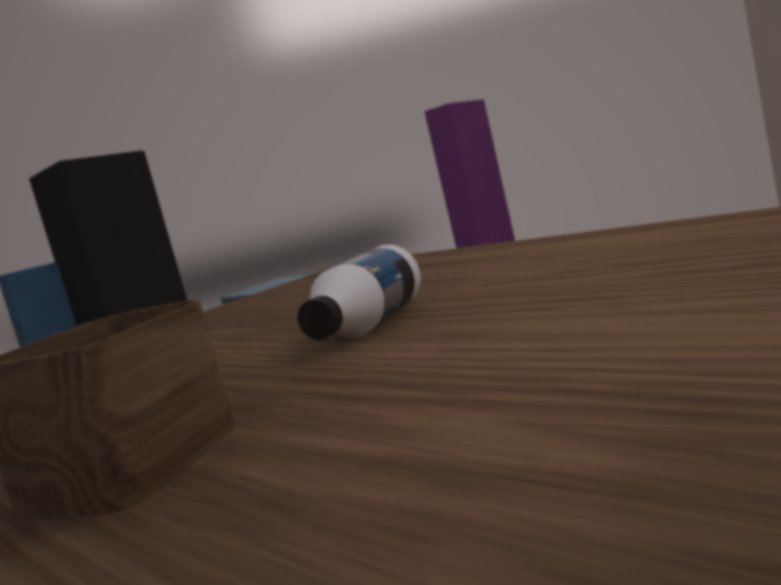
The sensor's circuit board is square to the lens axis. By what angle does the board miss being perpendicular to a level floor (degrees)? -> 10
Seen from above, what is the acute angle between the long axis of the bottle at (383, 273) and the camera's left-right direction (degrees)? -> 67
